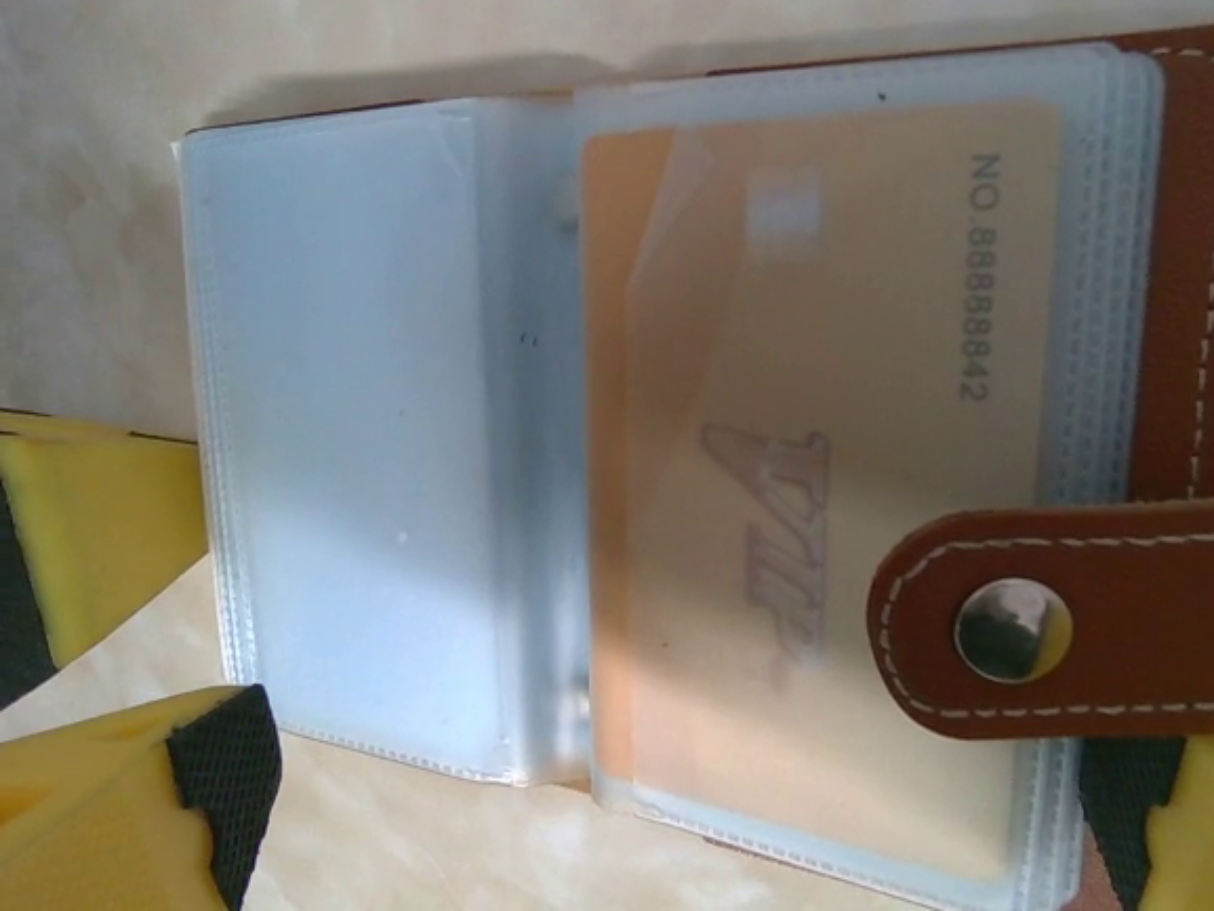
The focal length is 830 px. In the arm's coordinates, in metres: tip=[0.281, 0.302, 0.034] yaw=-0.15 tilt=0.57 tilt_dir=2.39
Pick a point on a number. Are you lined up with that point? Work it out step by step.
Number: pixel (977, 301)
Going straight down, the gripper lands at: (713, 693)
Offset right in the image ≈ 0.028 m
Offset up in the image ≈ 0.048 m
Image right, in the arm's axes = (cos(yaw), sin(yaw)) = (cos(-0.15), sin(-0.15)) = (0.989, -0.149)
Image up, in the arm's axes = (-sin(yaw), cos(yaw)) = (0.149, 0.989)
Move = offset right × image right + offset up × image up = 0.028 × (0.989, -0.149) + 0.048 × (0.149, 0.989) = (0.035, 0.043) m
New position = tip + move = (0.281, 0.302) + (0.035, 0.043) = (0.316, 0.345) m
Distance to move = √(0.035² + 0.043²) = 0.055 m
Lined up (within 0.02 m)? 0.055 ≥ 0.02, so no
